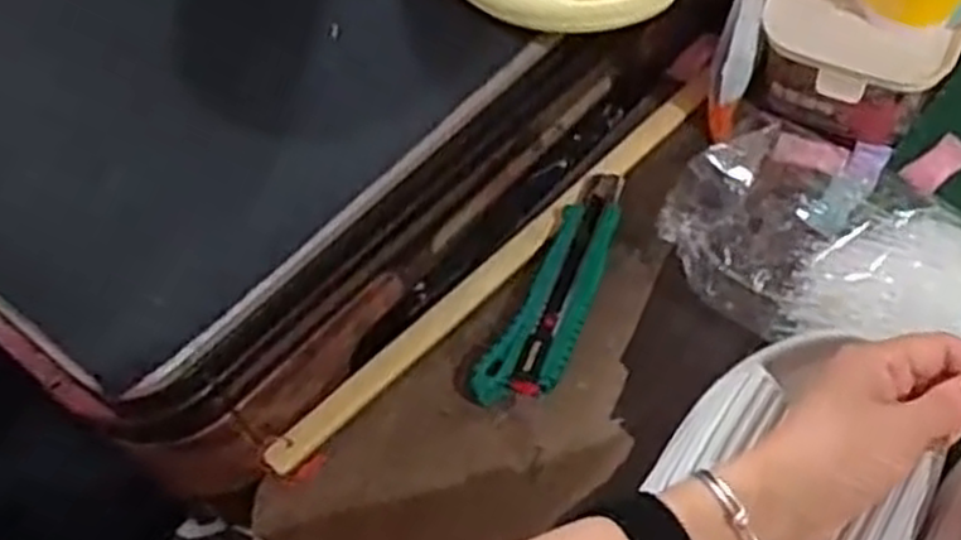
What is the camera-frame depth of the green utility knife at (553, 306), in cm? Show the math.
Edges: (619, 177), (485, 407)
Physical size across the view ≈ 14.2 cm
Size in the image = sqrt((619 - 485)^2 + (407 - 177)^2) = 266 px
Focal length ≈ 970 px
Depth = focal length * physical size / size in the image = 970 * 14.2 / 266 = 51.8 cm
